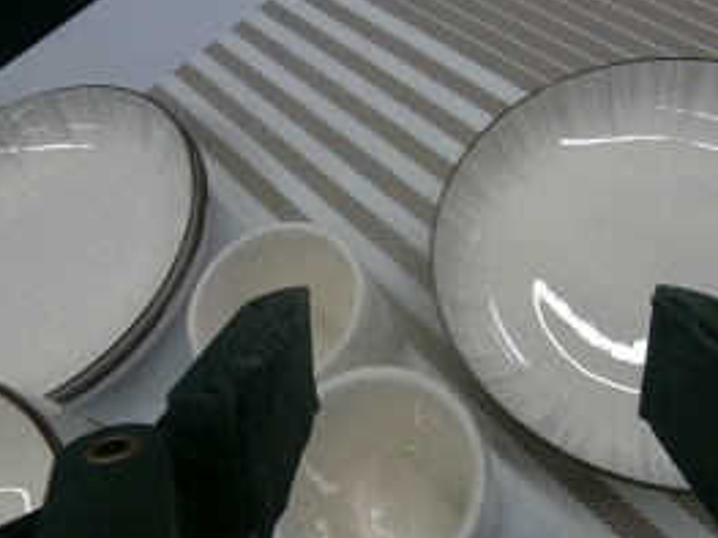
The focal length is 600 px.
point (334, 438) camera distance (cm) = 18.8
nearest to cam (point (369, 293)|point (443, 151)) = point (369, 293)
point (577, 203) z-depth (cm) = 25.3
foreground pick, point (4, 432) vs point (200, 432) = point (200, 432)
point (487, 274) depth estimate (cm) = 24.3
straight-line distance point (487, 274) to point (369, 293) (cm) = 7.0
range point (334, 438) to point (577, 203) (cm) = 14.7
